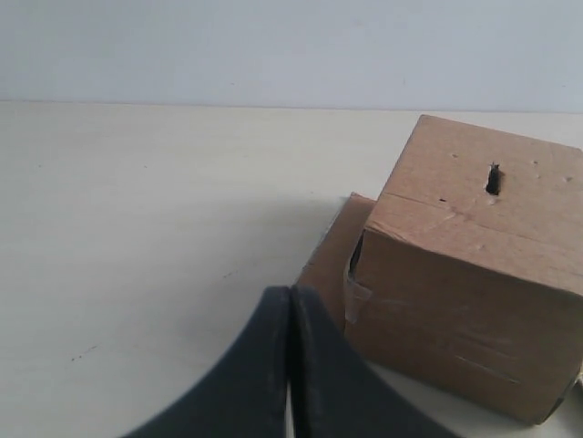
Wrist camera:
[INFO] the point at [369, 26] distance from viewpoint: 60.6 centimetres
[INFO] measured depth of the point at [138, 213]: 44.4 centimetres
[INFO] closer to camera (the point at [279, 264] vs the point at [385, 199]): The point at [385, 199]
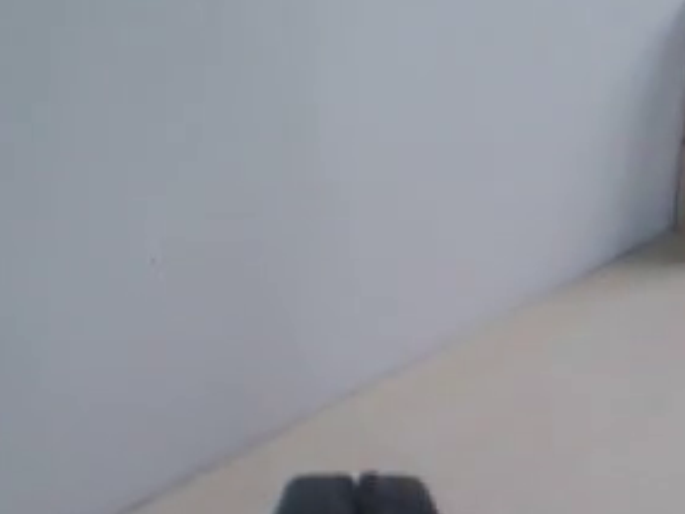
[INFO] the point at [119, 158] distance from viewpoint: 65.1 centimetres
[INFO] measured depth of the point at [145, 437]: 74.6 centimetres
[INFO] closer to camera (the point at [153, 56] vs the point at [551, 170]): The point at [153, 56]
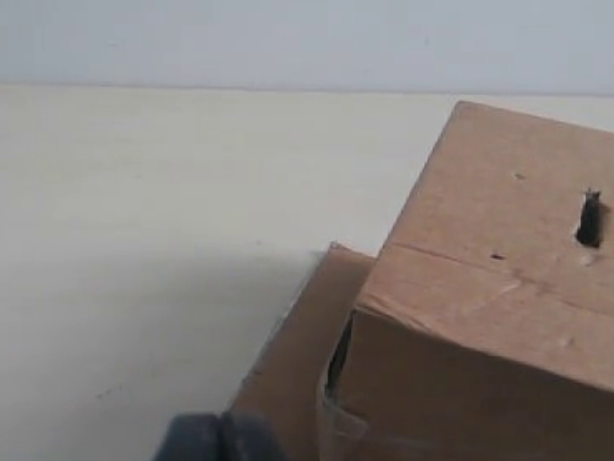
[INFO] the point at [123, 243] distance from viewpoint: 47.1 centimetres
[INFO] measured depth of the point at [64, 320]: 40.8 centimetres
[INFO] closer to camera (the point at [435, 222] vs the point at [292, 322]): The point at [435, 222]
